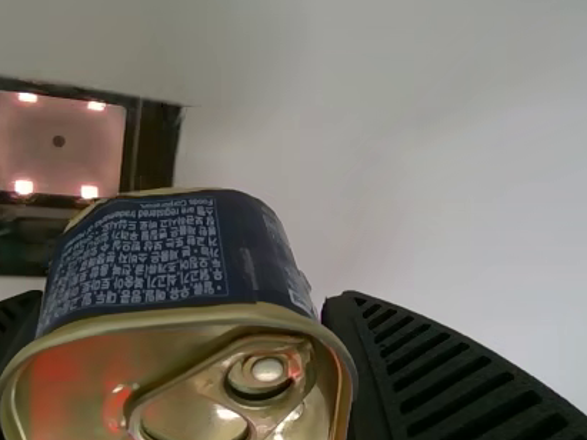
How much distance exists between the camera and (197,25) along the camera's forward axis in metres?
0.162

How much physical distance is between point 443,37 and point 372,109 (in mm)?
32

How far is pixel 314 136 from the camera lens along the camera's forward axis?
0.185 metres

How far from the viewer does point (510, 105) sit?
0.206 m

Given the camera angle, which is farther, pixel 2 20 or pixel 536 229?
pixel 536 229

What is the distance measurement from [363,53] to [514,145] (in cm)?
7.0

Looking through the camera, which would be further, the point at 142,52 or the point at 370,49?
the point at 370,49

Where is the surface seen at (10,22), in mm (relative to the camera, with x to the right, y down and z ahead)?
(-76, -53, 145)

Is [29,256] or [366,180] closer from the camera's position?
[29,256]

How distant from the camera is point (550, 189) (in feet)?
0.734

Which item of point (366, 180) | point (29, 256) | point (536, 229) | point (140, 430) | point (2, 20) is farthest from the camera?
point (536, 229)

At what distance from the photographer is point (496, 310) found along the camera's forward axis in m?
0.236

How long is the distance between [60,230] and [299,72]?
0.089 metres

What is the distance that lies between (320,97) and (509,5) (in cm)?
7.0

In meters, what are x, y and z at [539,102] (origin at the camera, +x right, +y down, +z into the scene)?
(0.086, -0.041, 0.209)

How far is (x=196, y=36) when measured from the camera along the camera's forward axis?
163 millimetres

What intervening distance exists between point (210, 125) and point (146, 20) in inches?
1.37

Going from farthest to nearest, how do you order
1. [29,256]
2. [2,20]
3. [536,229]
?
[536,229]
[29,256]
[2,20]

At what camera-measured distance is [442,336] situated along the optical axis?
10.3 cm

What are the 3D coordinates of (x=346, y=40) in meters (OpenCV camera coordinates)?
(0.016, -0.055, 0.179)

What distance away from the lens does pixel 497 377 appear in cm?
8.9

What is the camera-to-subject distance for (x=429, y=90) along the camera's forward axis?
0.637 feet

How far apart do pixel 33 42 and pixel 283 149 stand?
80 mm
